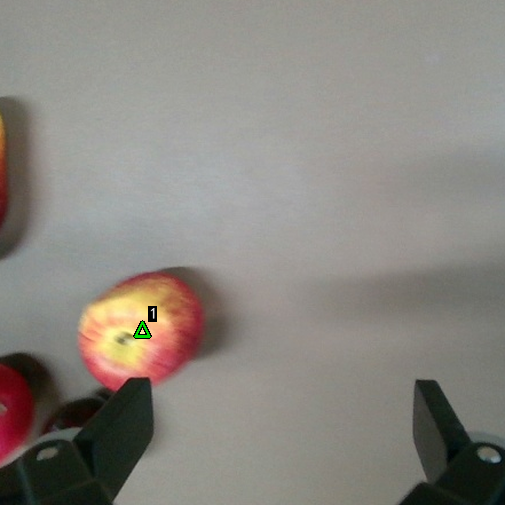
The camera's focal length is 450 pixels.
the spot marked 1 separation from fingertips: 0.131 meters
